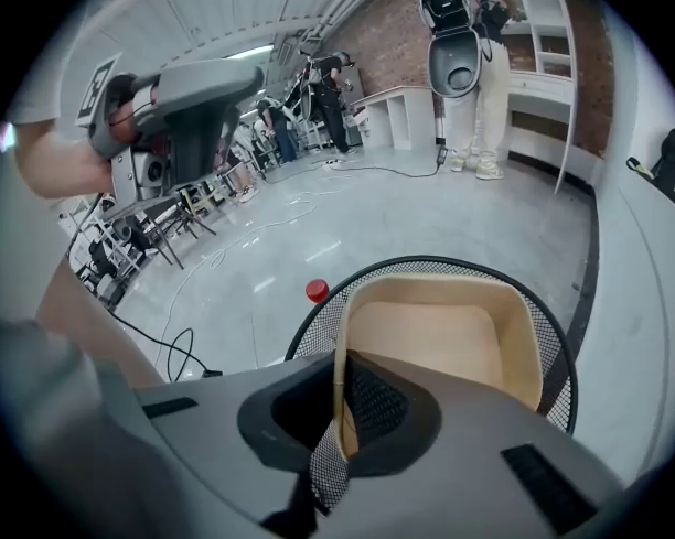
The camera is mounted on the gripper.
(1) What's the distance to the small red cap at pixel [317, 290] from the camera position? Reply in plain English.
Solution: Looks like 8.3 in.
(2) which of the spot at [290, 293] and the spot at [292, 320] does the camera see from farther away
Reply in plain English.
Solution: The spot at [290, 293], I'd say.
(3) Give me the depth of the spot at [194, 243]. Reply in plain English.
Solution: Depth: 53.3 in.
(4) Can you tell how far the spot at [275, 347] is from the camera? Reply in plain English.
Solution: Estimated at 17.2 in.
(5) Give the 3D distance separating the spot at [194, 243] and the spot at [290, 293]. Reply in plain English.
Solution: It's about 60.4 in.
(6) Depth comparison between the spot at [409, 232] and the spot at [366, 146]: which is farther? Reply in plain English.
Solution: That would be the spot at [366, 146].
(7) What's the depth to the spot at [284, 302]? Reply in plain English.
Solution: Somewhere near 21.5 in.
(8) Quick check: how far is the small red cap at pixel [317, 290] from the spot at [275, 347]? Reply in plain English.
Solution: Best guess: 13.3 in.
